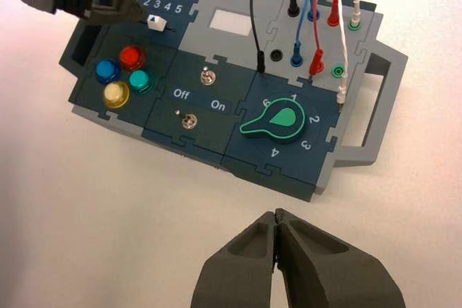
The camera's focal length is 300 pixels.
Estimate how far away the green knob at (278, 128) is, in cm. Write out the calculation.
Real span ≈ 4.1 cm
Endpoints: (263, 110), (289, 142)
Span in the image = √((289 − 263)² + (142 − 110)²) = 41 px
Depth = focal length × real span ÷ span in the image = 300 × 4.1 ÷ 41 = 30.0 cm
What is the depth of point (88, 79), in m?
0.359
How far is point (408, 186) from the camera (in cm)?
36.0
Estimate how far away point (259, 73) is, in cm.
32.3
